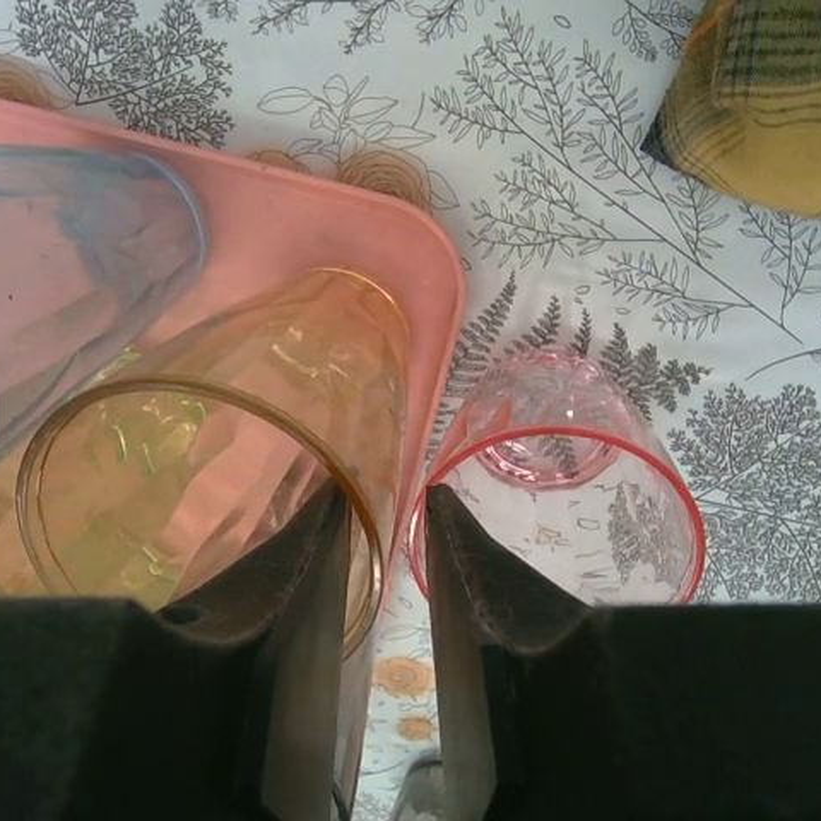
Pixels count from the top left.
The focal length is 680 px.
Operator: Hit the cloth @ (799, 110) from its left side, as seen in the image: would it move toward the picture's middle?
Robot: No
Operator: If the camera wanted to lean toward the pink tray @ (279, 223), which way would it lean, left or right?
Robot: Left
